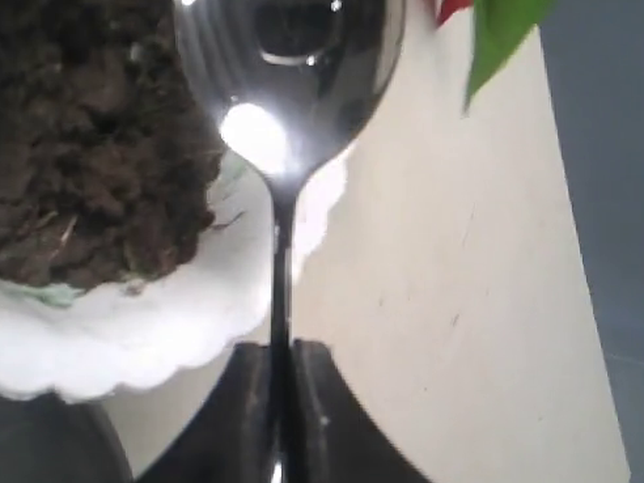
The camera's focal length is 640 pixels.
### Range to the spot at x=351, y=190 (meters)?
approximately 0.313 m

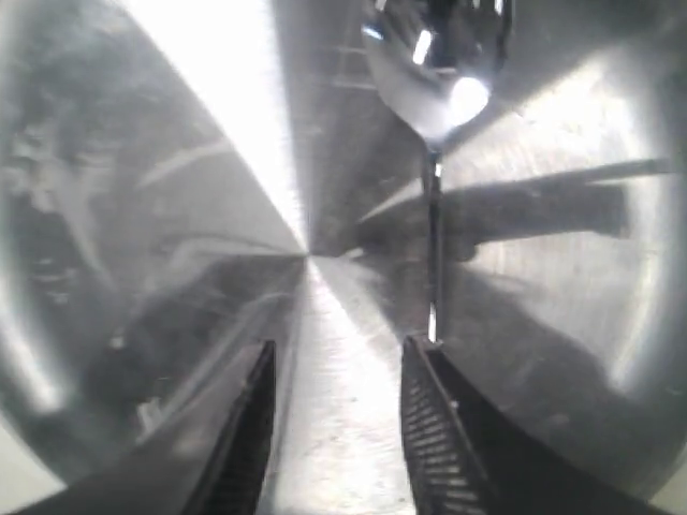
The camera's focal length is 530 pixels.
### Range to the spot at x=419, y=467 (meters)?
approximately 0.101 m

